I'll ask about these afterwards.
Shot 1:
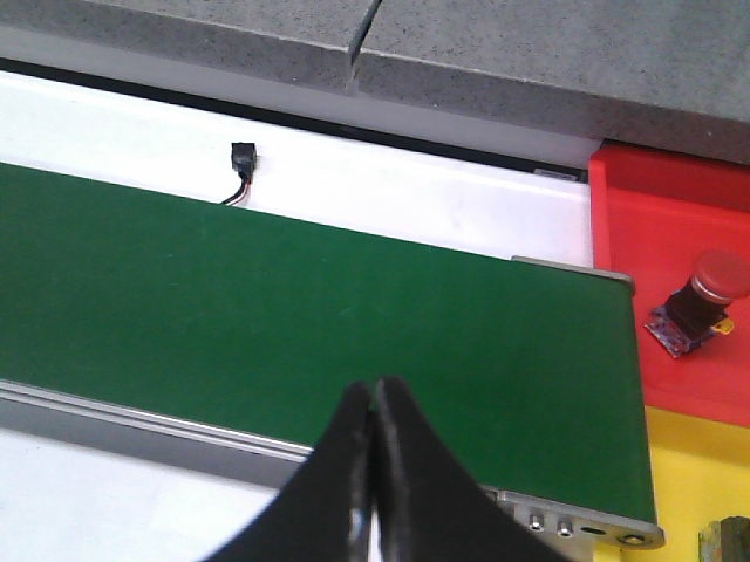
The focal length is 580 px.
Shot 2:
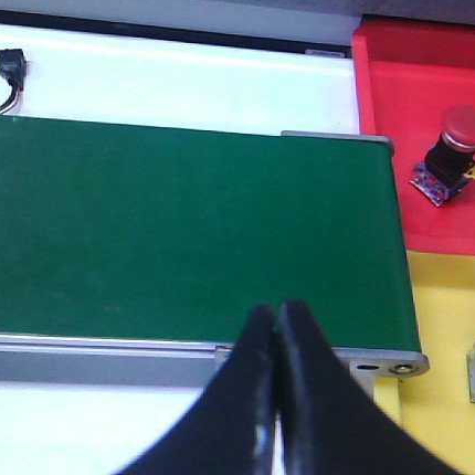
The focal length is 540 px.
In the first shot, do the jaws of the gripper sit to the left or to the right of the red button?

left

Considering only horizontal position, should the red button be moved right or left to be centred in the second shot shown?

left

